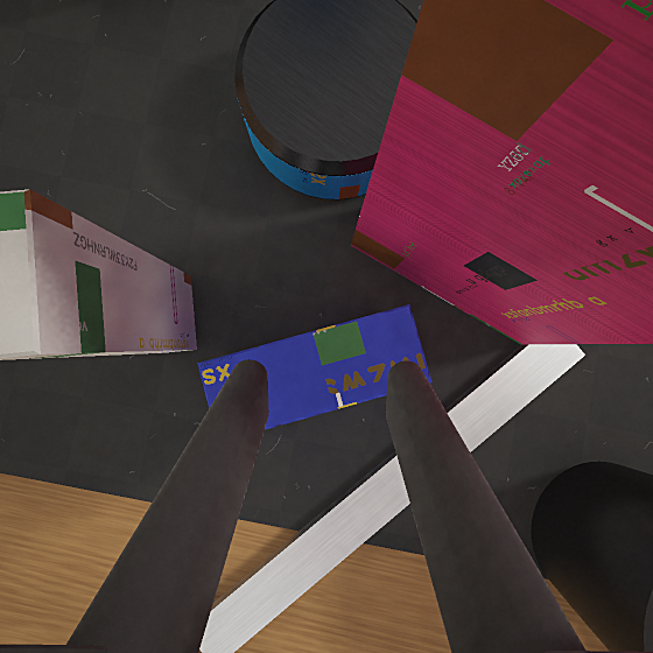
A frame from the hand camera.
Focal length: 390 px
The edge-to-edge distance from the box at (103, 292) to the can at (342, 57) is 6.3 centimeters.
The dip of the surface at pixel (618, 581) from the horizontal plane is 89 deg.
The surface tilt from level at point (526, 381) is 0 deg.
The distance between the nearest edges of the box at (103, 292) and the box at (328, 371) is 1.4 centimeters.
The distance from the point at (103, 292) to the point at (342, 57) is 13.2 centimeters.
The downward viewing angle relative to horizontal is 87 deg.
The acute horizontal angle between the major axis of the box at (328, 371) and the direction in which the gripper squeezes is 16 deg.
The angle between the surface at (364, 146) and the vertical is 90 deg.
